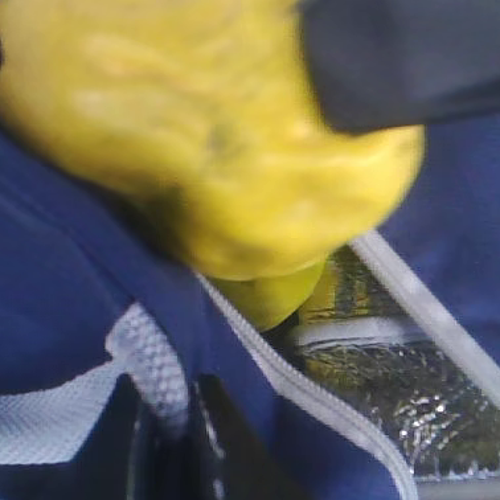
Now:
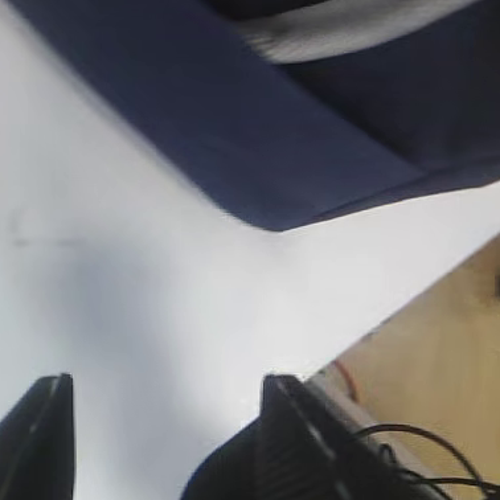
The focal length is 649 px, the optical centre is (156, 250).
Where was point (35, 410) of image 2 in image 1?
on the gripper
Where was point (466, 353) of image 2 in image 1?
out of view
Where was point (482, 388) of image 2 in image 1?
out of view
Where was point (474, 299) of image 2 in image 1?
out of view
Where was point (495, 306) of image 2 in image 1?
out of view
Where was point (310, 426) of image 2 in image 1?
on the gripper
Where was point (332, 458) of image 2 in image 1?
on the gripper
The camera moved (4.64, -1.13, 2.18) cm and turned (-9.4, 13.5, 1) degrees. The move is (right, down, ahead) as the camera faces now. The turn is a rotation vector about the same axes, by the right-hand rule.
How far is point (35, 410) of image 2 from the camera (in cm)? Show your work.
In image 1: it moves with the camera, so can't triangulate
Depth ≈ 10.1 cm
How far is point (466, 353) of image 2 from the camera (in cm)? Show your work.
In image 1: out of view, so can't triangulate
Depth ≈ 146.4 cm
